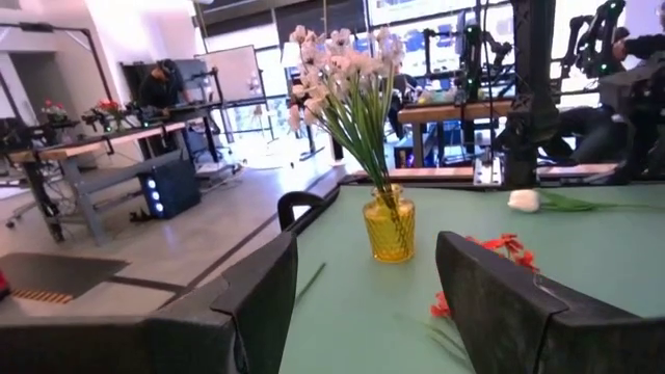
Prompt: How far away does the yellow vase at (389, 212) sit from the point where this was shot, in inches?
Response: 18.1 inches

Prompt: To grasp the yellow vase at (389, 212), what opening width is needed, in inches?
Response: 2.6 inches

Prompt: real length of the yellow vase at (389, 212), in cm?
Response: 9.8 centimetres

